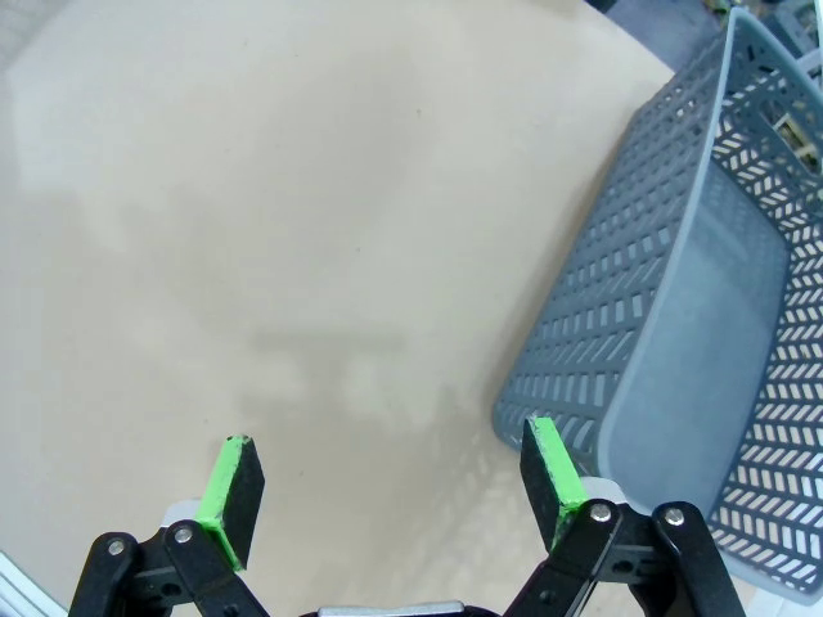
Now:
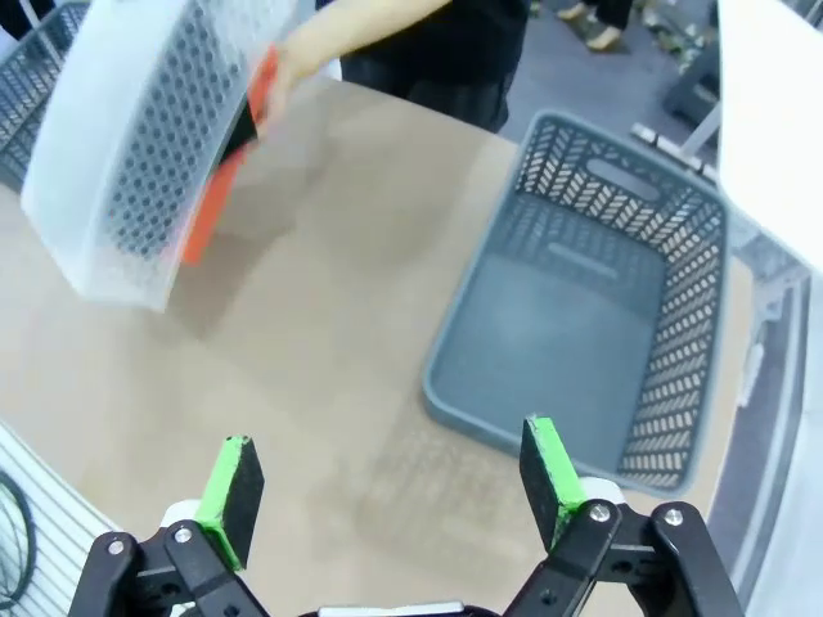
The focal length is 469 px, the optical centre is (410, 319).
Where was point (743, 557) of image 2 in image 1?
hidden
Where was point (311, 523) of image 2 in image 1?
[285, 583]
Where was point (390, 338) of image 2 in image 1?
[448, 291]
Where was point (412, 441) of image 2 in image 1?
[462, 469]
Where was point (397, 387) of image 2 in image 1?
[451, 378]
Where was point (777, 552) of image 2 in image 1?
hidden
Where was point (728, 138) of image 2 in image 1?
out of view
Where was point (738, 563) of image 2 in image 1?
hidden
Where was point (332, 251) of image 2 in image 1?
[365, 124]
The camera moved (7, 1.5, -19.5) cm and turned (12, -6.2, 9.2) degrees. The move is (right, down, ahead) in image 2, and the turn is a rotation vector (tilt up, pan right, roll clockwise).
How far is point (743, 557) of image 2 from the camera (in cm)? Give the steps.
In image 1: hidden, so can't triangulate
Depth by eye ≈ 115.7 cm
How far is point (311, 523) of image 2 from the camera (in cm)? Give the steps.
In image 1: (285, 583)
Lens distortion: too large to triangulate
Depth by eye ≈ 39.0 cm
